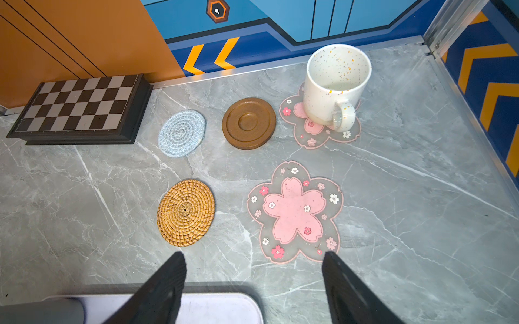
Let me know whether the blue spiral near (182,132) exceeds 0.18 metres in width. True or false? false
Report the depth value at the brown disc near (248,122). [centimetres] roughly 36.8 centimetres
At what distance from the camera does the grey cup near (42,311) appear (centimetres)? roughly 25.0 centimetres
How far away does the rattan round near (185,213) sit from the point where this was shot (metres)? roughly 0.320 metres
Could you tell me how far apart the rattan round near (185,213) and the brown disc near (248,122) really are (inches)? roughly 7.8 inches
